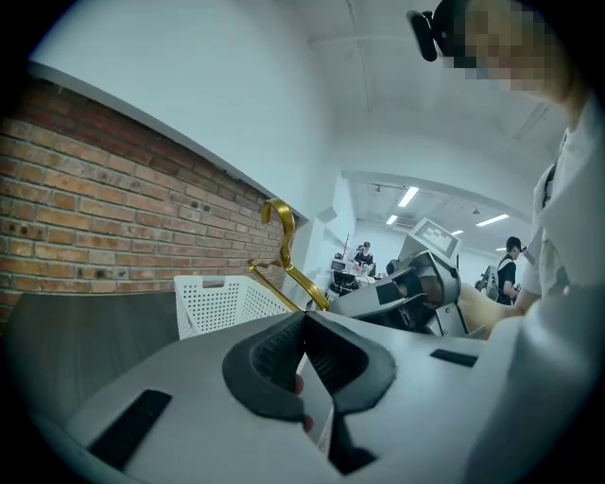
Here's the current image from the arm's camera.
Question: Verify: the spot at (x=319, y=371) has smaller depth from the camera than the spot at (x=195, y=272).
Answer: yes

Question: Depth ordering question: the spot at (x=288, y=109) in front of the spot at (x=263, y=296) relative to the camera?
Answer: no

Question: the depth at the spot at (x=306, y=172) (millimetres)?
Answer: 1324

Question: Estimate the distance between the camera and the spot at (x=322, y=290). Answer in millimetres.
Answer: 1351

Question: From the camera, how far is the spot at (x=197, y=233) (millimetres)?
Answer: 647

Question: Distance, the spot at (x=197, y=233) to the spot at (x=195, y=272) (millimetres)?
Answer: 215

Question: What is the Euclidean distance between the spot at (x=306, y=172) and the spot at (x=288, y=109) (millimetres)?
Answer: 594

